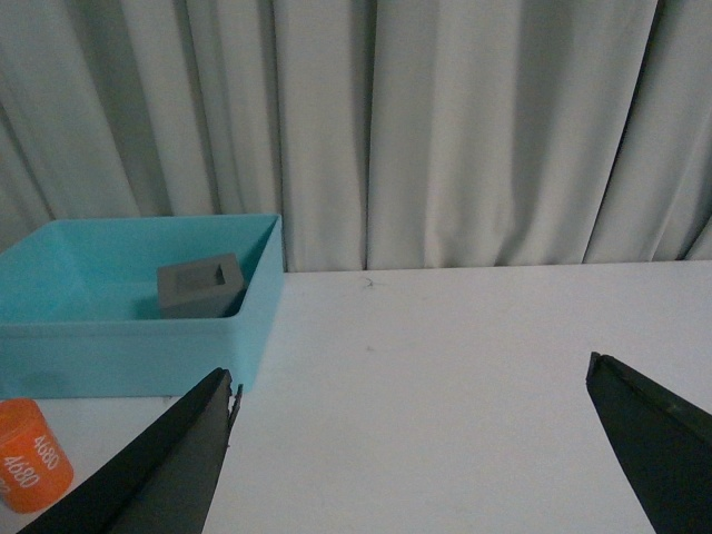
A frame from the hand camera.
**Determine the lateral and vertical displacement of the end effector required to align it with the orange cylinder in the gripper's own frame. (Unit: centimeters)**
25.2 cm left, 22.6 cm down

**Is the gripper going to be short of the orange cylinder even after moving 8.6 cm in the direction it points?**
Yes

